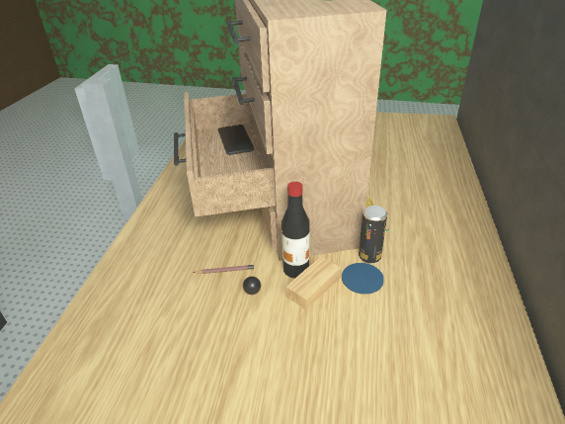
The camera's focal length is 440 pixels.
1. Depth to point 354,67, please. (in millimetres)
792
2. Find the distance between point 355,61 and the camera. (in millimetres)
786
3. Figure out whether the pencil at 225,269 or point 308,97 is nearer the camera.
point 308,97
4. Need the closer of point 168,262 and point 248,334 to the camera.
point 248,334
5. What depth does the camera see the block at 313,283 at? (in millimetres)
932
6. Tell me the distance from the viewpoint to the bottle at 295,233. (in millimetres)
914
7. What distance separates point 365,355 from the camera? (in millimetres)
830
8. Compute the depth of point 302,231 in camera coordinates. (in millimetres)
915
